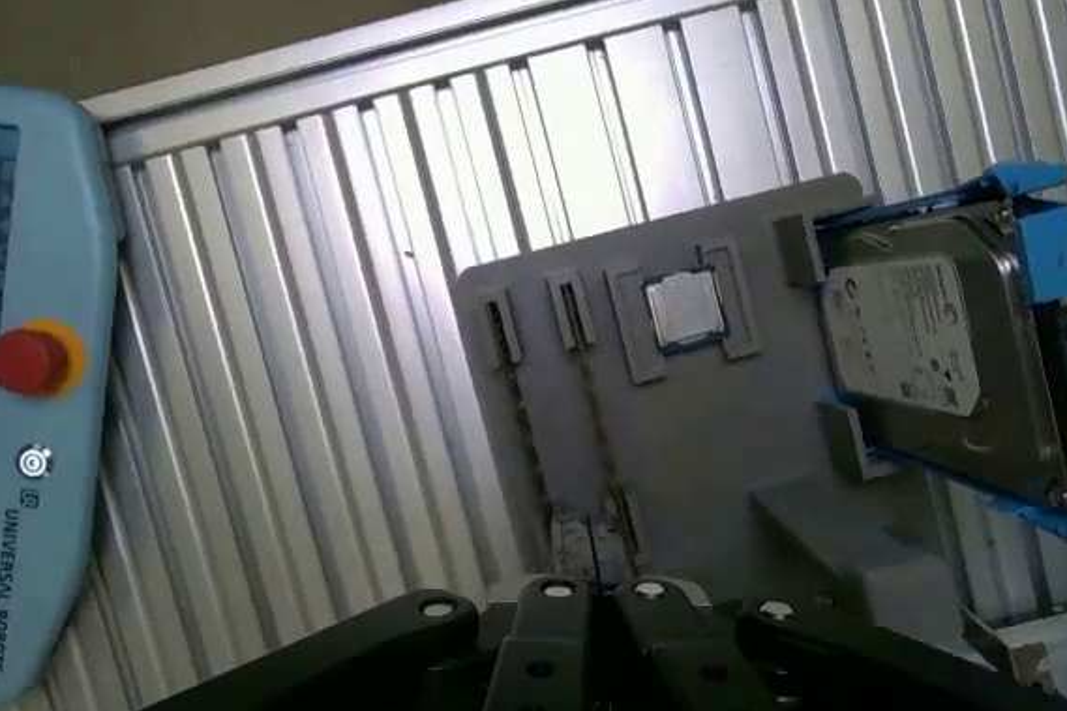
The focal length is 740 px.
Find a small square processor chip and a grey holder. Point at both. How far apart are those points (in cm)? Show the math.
Small square processor chip: at (689, 312), depth ≈ 35.7 cm
Grey holder: at (719, 439), depth ≈ 37.1 cm
Difference across the image ≈ 6.6 cm
Depth difference = 37.1 - 35.7 = 1.4 cm
Distance = √(difference across the image² + depth difference²) = √(6.6² + 1.4²) = 6.7 cm
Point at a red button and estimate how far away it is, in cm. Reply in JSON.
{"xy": [8, 381], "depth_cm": 32.4}
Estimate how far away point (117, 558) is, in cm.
38.2
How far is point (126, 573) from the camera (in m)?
0.382
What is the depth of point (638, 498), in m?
0.373
